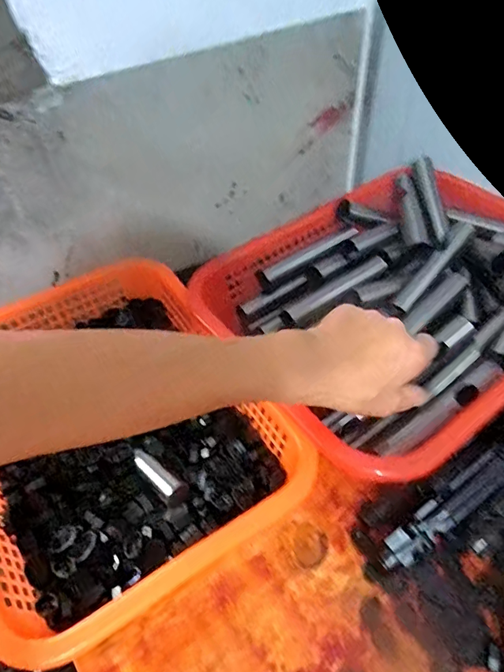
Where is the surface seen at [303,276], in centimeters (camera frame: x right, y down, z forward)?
(5.9, -6.9, 53.5)

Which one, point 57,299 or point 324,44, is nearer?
point 57,299

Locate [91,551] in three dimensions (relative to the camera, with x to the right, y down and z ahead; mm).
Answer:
(-123, 166, 354)

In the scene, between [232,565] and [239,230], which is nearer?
[232,565]

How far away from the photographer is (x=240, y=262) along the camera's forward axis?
0.509 metres

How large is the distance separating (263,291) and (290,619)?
12.64 inches

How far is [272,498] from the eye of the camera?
332mm

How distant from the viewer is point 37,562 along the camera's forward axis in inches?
13.82

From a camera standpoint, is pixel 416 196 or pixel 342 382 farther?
pixel 416 196

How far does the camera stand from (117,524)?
372mm

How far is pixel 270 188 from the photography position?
0.643 meters

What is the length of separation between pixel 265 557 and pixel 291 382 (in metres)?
0.176

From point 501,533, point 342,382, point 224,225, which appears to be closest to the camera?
point 342,382

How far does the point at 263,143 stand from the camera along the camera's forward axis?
0.589 metres

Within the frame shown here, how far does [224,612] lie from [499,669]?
0.656ft

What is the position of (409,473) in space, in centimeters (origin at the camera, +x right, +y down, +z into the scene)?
(11.7, 10.2, 34.3)

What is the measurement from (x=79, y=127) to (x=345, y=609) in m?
0.493

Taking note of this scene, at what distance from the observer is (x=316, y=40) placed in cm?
54.4

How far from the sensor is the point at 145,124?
0.492 meters

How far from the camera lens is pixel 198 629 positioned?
358mm

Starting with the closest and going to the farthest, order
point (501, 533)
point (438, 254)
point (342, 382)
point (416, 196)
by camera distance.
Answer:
point (342, 382) < point (501, 533) < point (438, 254) < point (416, 196)

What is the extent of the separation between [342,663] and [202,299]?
0.348 metres

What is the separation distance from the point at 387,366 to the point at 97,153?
0.365m
